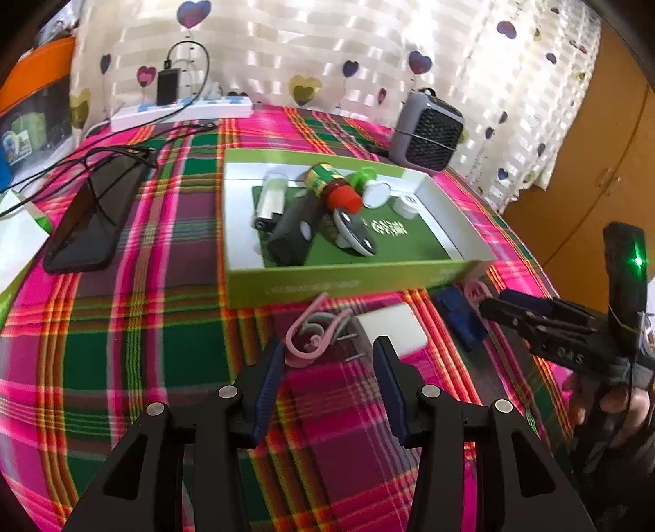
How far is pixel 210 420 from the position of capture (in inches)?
2.37

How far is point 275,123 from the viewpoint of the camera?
357 millimetres

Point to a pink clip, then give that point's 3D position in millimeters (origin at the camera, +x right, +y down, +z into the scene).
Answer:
(311,336), at (-9, 34, 145)

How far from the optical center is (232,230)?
17.9cm

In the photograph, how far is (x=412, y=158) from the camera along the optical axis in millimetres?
339

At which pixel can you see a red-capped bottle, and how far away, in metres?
(334, 188), 0.205 metres

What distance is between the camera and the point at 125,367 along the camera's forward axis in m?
0.098

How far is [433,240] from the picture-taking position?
0.249 meters

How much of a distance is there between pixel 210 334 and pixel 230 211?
0.107 meters

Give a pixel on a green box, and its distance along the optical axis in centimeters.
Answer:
(348, 282), 15.4 centimeters

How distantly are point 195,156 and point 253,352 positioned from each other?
232mm

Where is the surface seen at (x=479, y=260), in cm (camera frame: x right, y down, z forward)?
(13.4, -1.5, 19.3)

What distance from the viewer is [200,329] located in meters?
0.128

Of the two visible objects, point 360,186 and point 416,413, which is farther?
point 360,186

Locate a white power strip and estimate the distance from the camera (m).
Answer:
(184, 115), 0.296 m

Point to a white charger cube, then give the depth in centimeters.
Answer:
[391, 327], 14.3 centimeters

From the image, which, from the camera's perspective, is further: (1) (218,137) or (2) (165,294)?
(1) (218,137)

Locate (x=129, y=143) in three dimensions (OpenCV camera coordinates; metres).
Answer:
(-0.272, -0.186, 0.231)

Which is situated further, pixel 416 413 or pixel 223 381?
pixel 223 381

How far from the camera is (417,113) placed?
28.7 centimetres

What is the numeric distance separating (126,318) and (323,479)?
142mm

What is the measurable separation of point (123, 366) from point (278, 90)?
0.537 metres

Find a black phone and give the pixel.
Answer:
[92,221]
